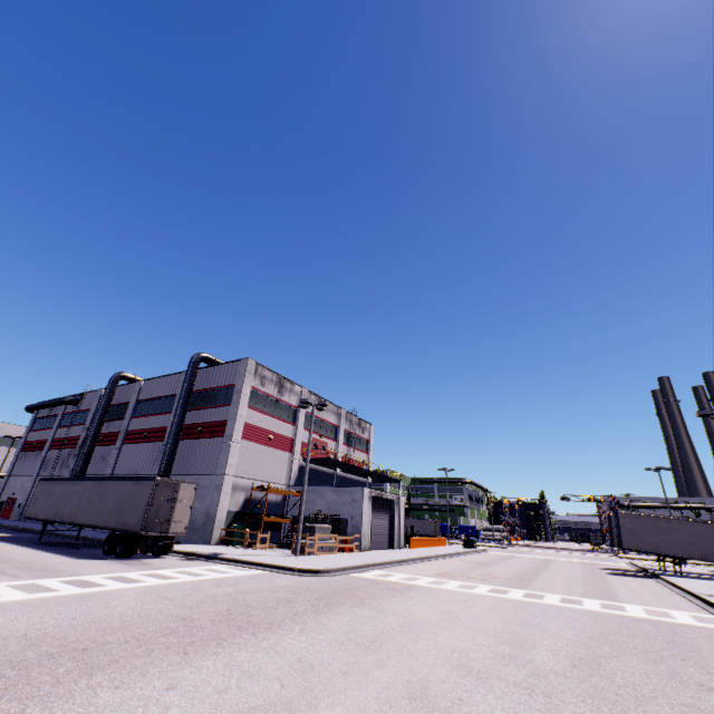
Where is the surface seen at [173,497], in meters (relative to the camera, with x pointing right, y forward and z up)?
(-10.08, 19.61, -7.69)

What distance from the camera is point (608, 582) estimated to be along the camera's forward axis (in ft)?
70.7

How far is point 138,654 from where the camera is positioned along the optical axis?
256 inches

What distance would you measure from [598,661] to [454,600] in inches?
243

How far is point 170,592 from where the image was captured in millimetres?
11438

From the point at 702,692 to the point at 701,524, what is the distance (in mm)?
28495

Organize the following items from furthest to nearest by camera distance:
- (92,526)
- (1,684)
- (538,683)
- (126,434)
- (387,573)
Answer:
(126,434), (92,526), (387,573), (538,683), (1,684)

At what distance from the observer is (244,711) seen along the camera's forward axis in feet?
15.9

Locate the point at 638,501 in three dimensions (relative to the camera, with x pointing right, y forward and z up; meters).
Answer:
(60.31, 76.44, -30.93)

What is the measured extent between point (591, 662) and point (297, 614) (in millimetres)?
7088

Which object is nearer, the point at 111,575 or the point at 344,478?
the point at 111,575

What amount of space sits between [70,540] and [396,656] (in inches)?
1137

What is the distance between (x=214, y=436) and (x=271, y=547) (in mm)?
10025

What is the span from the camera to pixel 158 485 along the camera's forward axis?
766 inches

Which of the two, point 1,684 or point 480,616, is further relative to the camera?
point 480,616

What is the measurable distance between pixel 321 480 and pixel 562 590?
25757mm

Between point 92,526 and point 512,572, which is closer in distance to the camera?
point 92,526

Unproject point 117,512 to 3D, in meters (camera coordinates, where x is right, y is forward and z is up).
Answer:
(-13.46, 20.08, -8.75)

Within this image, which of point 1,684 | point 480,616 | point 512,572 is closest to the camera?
point 1,684

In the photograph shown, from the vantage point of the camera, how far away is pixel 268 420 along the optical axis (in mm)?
33188

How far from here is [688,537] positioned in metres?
26.5

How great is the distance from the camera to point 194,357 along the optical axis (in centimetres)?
3344

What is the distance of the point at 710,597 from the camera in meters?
16.1
